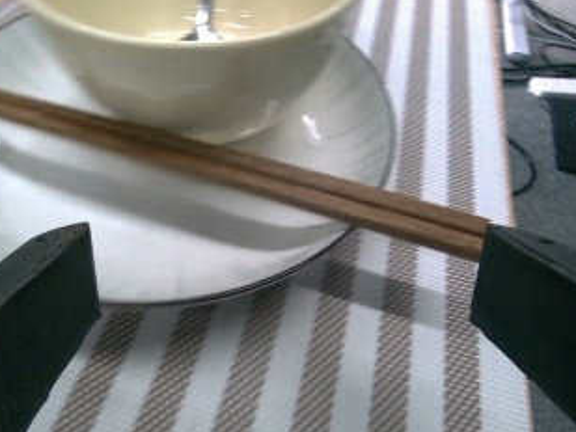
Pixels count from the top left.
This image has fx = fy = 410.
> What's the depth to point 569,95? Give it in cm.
~125.8 centimeters
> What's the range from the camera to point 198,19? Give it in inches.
~6.7 inches
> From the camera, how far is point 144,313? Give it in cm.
~13.6 centimeters
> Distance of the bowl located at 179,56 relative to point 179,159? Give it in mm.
~36 millimeters
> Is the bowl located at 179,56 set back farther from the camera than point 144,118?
No
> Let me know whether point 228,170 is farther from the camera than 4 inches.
Yes
